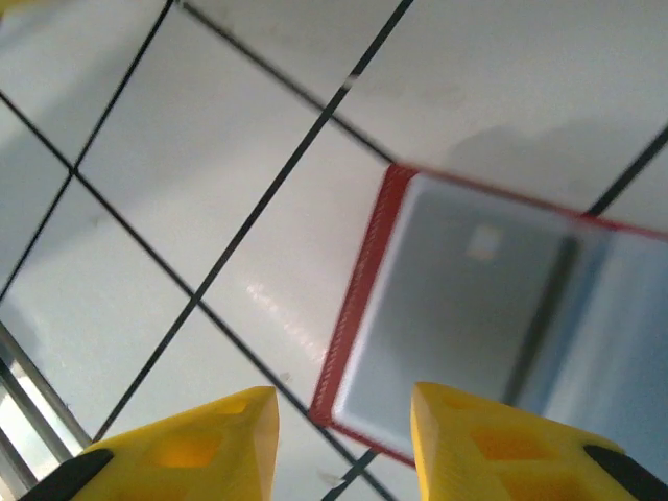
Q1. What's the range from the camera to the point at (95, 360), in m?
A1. From where the picture was taken, the point at (95, 360) is about 0.207 meters away.

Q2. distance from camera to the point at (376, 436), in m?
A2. The distance from the camera to the point at (376, 436) is 0.152 meters.

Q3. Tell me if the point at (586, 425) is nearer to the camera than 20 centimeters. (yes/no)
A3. Yes

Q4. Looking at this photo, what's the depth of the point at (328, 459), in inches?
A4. From the lens, the point at (328, 459) is about 6.5 inches away.

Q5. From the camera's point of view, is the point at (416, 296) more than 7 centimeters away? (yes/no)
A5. Yes

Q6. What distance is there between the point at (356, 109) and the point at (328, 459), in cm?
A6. In the real scene, the point at (356, 109) and the point at (328, 459) are separated by 13.9 centimeters, point to point.

